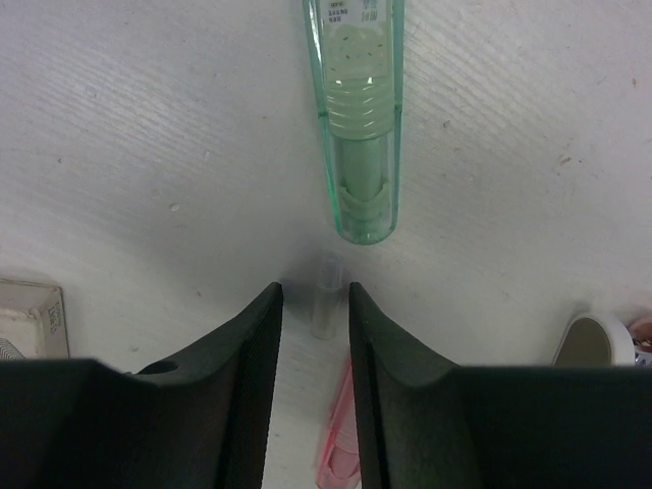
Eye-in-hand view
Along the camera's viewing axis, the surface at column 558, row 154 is 13.1 centimeters out.
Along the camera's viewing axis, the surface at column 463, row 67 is 11.9 centimeters out.
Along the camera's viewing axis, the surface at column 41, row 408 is 3.4 centimeters out.
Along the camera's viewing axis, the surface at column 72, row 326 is 15.6 centimeters out.
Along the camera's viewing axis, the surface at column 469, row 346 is 16.4 centimeters out.
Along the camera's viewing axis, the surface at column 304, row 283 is 15.0 centimeters out.
